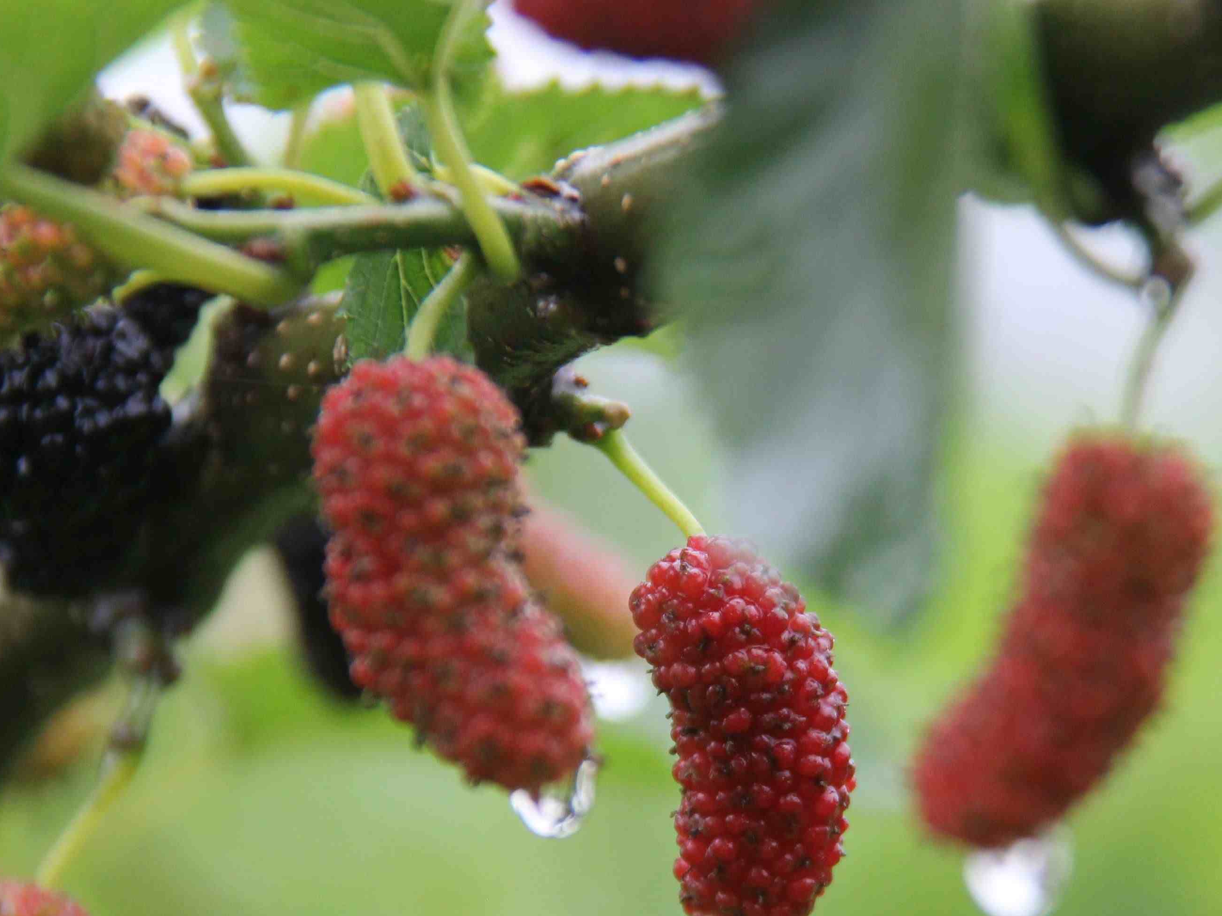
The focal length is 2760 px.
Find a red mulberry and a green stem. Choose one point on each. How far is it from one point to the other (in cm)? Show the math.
Red mulberry: at (745, 741), depth ≈ 16.0 cm
Green stem: at (366, 226), depth ≈ 16.4 cm
Offset in the image plane ≈ 3.8 cm
Depth offset = 16.4 − 16.0 = 0.4 cm
Distance = √(offset in the image plane² + depth offset²) = √(3.8² + 0.4²) = 3.8 cm
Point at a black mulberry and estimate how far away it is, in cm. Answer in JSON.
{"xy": [50, 452], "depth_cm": 18.3}
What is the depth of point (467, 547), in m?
0.15
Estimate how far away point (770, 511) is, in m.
0.13
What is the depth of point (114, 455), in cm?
18.7
